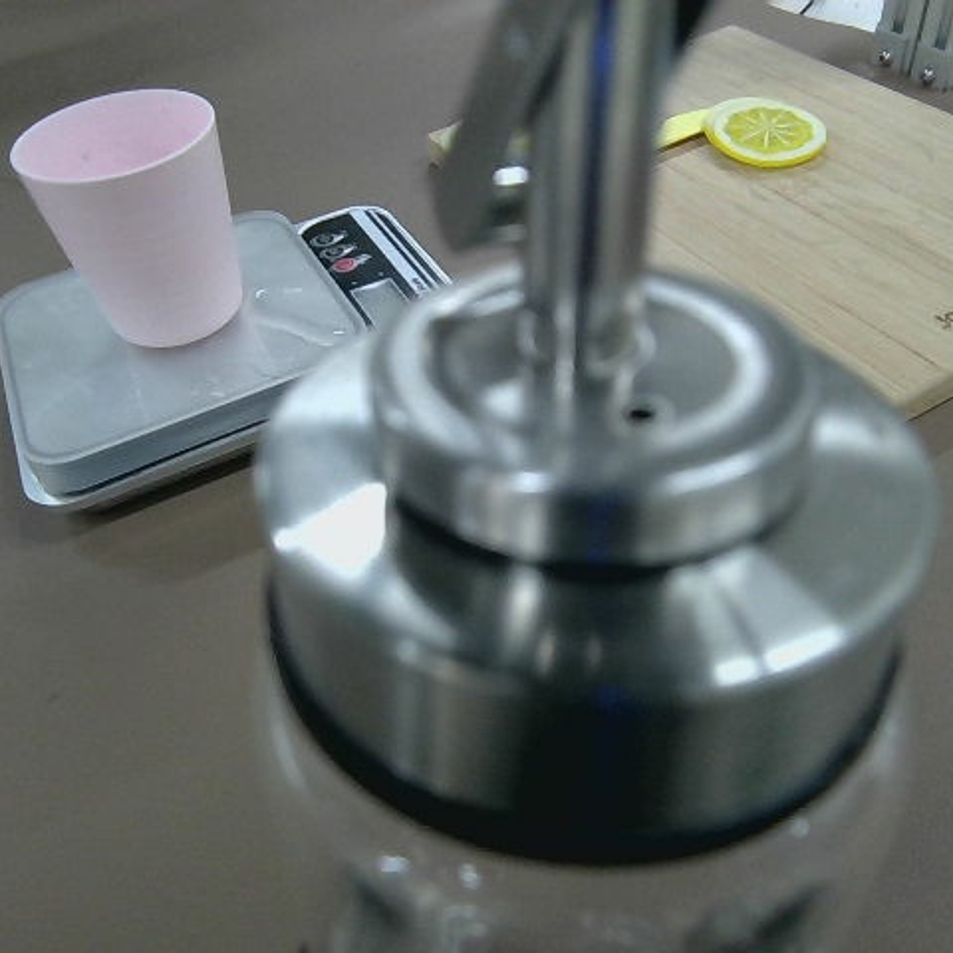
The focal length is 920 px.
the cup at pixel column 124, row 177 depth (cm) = 32.1
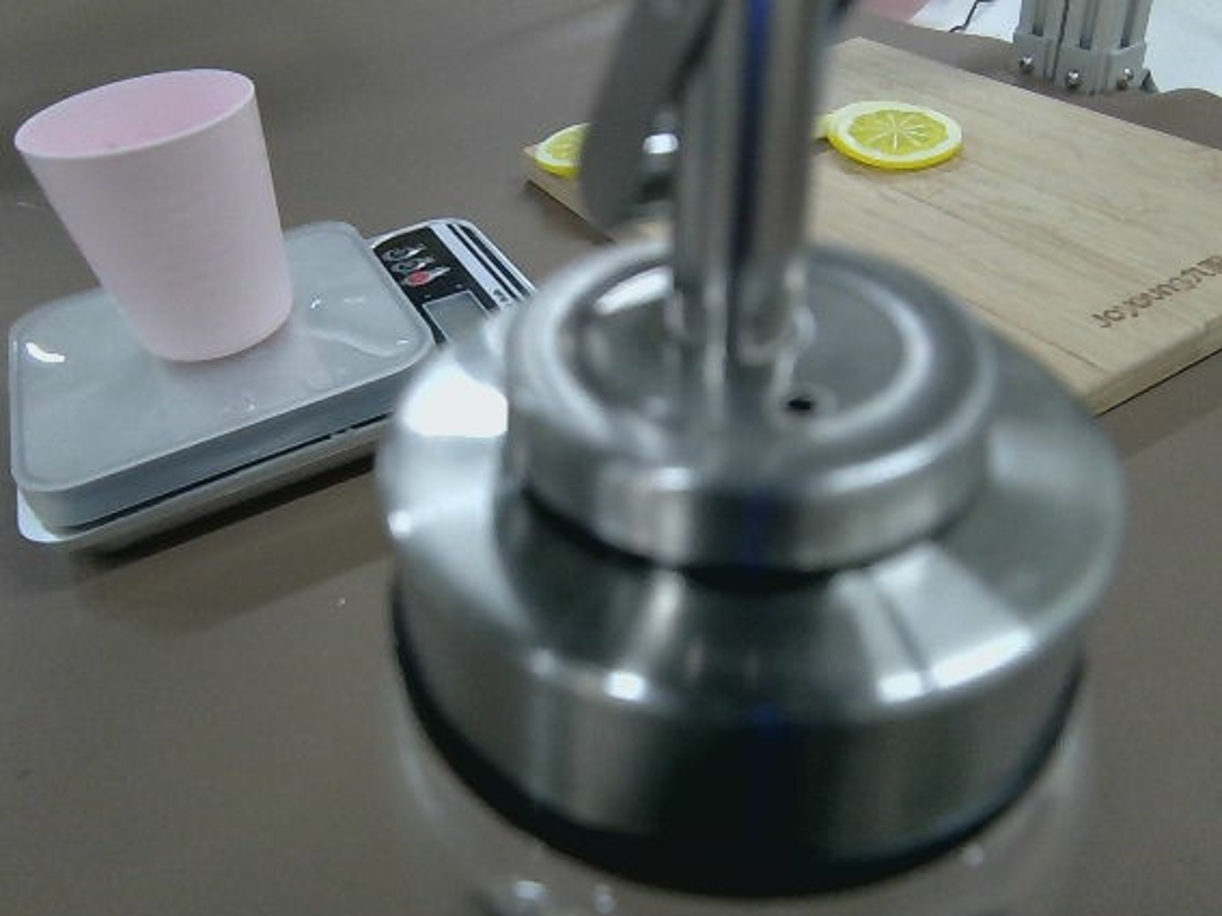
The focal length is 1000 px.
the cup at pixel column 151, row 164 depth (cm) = 30.4
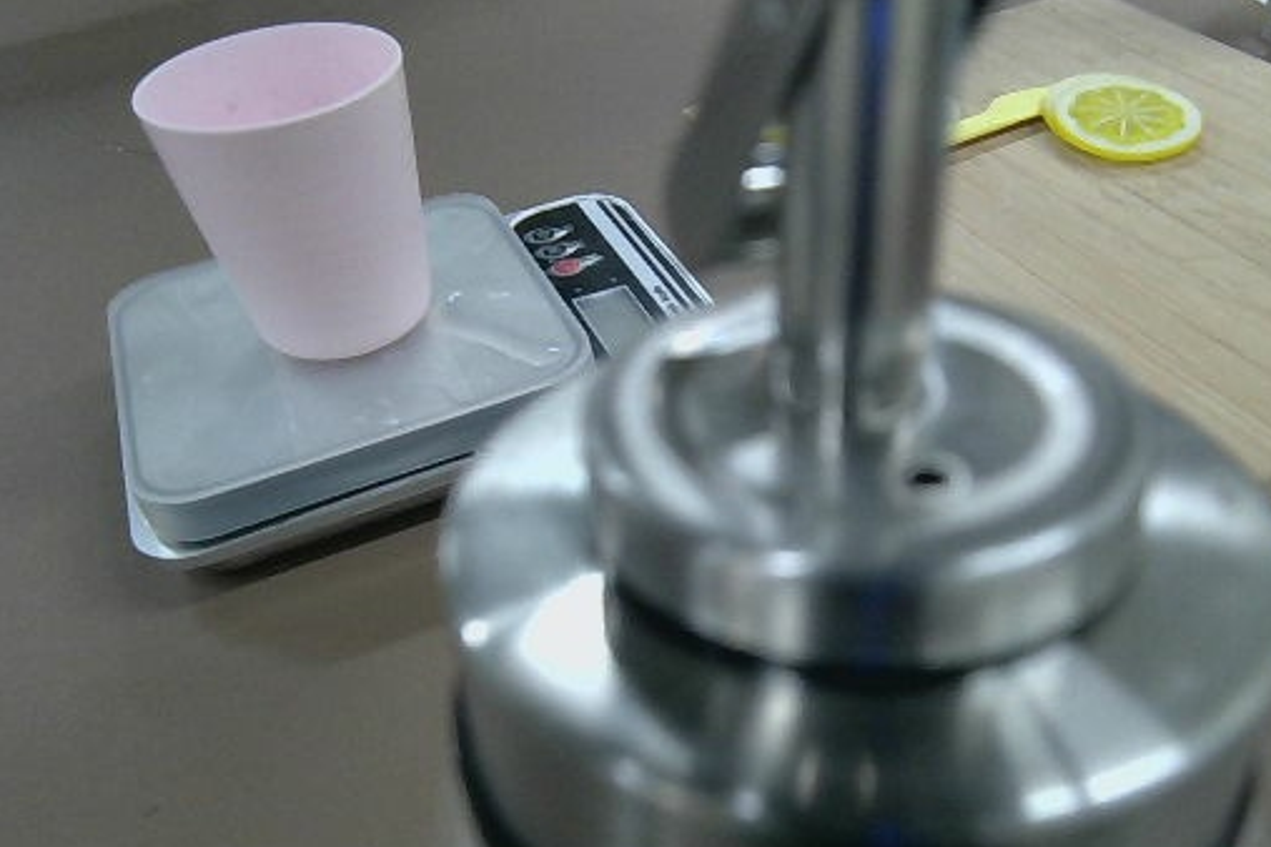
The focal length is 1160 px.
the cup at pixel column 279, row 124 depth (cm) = 30.7
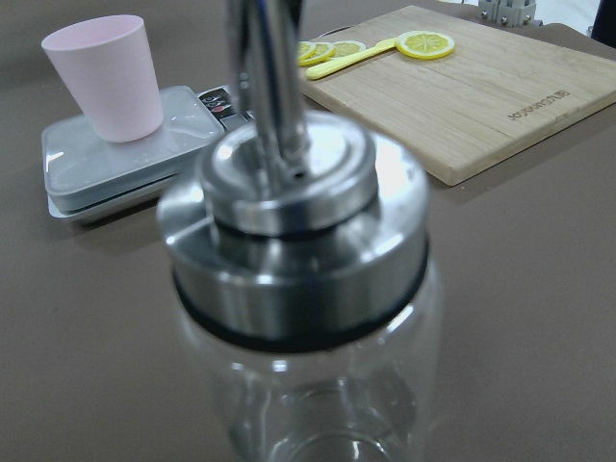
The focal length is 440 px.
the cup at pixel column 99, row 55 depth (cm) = 31.7
